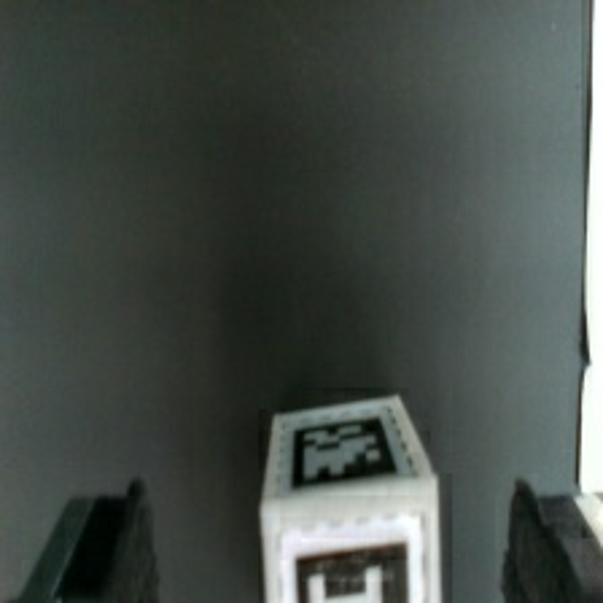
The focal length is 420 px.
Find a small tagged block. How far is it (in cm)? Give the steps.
Location: (351, 512)
Edges: (261, 503), (436, 498)
Size in the image = sqrt((436 - 261)^2 + (503 - 498)^2) = 175 px
Actual size: about 3.1 cm
Depth = focal length * actual size / size in the image = 420 * 3.1 / 175 = 7.4 cm
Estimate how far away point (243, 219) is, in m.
0.102
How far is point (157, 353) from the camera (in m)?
0.104
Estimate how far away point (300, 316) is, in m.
0.103
